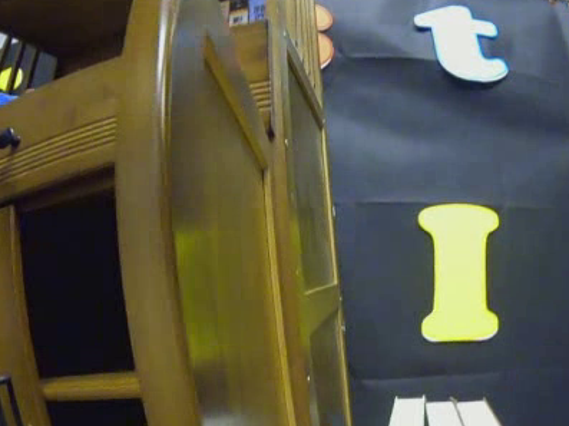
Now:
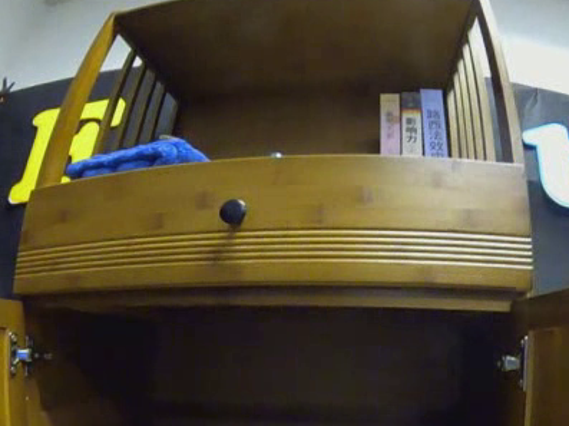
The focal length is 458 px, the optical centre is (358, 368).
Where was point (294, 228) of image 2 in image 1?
[54, 136]
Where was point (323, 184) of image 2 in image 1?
[77, 93]
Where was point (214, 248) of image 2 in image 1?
[1, 172]
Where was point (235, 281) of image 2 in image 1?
[15, 194]
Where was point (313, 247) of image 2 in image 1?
[65, 148]
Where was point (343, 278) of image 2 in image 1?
[86, 168]
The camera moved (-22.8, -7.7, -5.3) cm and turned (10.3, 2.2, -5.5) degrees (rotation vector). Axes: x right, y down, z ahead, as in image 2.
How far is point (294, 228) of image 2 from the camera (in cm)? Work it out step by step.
Same point in image 1: (54, 136)
Lens distortion: too large to triangulate
Depth by eye ~ 40.3 cm
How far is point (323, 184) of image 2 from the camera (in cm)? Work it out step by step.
Same point in image 1: (77, 93)
Lens distortion: too large to triangulate
Depth by eye ~ 40.4 cm
